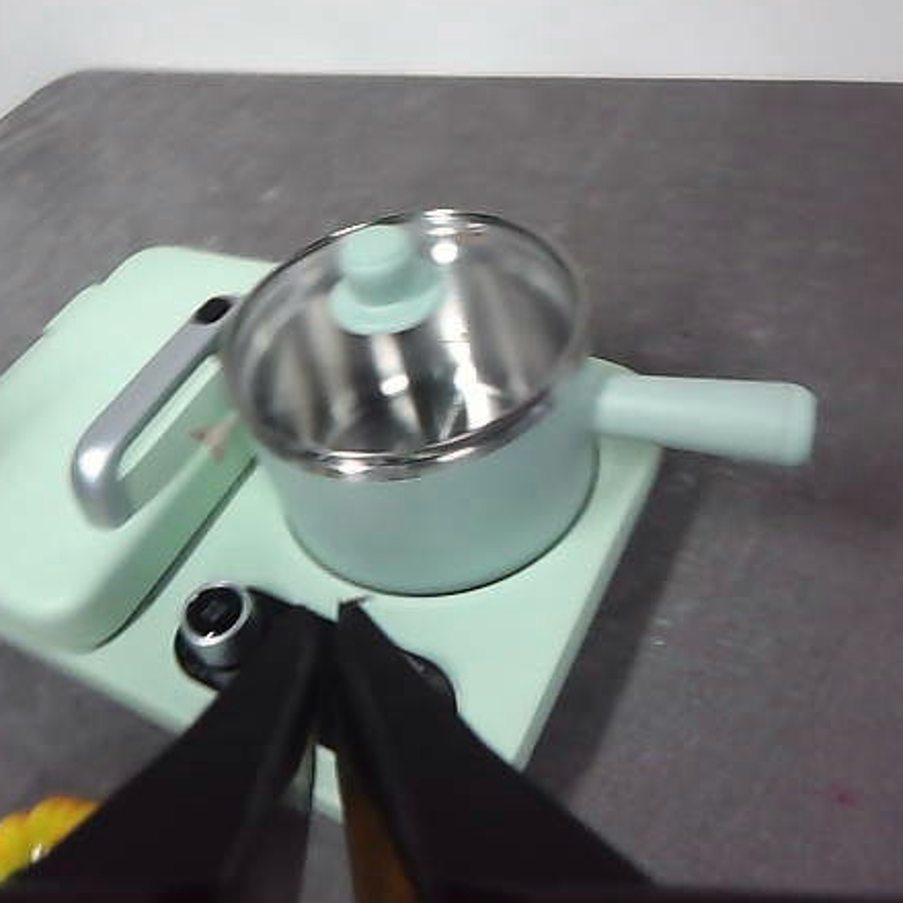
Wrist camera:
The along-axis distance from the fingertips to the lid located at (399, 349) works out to 0.291 meters.
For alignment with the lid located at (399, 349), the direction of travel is right.
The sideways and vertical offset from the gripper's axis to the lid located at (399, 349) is 0.034 meters to the right and 0.051 meters down.
